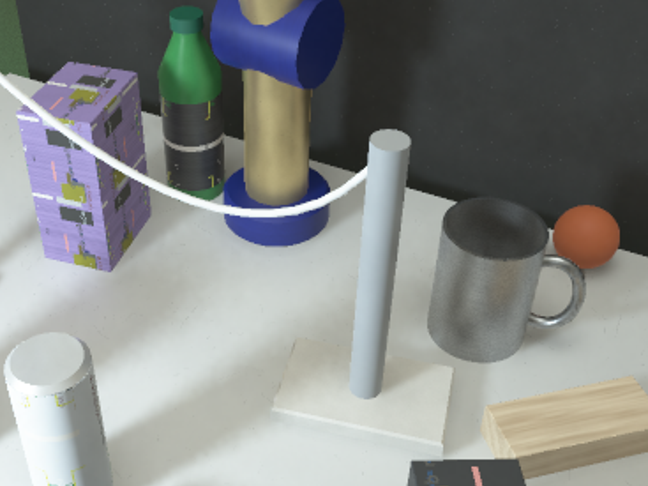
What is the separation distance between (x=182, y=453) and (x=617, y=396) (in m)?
0.32

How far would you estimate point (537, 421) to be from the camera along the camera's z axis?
26.05 inches

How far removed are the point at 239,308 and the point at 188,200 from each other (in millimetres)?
184

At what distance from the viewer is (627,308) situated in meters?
0.80

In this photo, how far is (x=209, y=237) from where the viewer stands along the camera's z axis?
0.86 meters

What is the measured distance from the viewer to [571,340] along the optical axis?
770mm

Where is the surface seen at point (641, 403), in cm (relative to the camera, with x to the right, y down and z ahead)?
(23.0, 11.6, 68.0)

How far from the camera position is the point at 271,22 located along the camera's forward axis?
72.3 centimetres

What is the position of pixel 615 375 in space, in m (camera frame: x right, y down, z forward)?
(0.230, 0.105, 0.741)

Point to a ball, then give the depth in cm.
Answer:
(587, 235), 80.6 cm

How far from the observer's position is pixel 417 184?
3.218ft

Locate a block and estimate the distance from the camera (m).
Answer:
[574, 426], 0.660 m

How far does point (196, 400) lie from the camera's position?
699 mm

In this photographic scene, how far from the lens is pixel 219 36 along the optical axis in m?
0.75
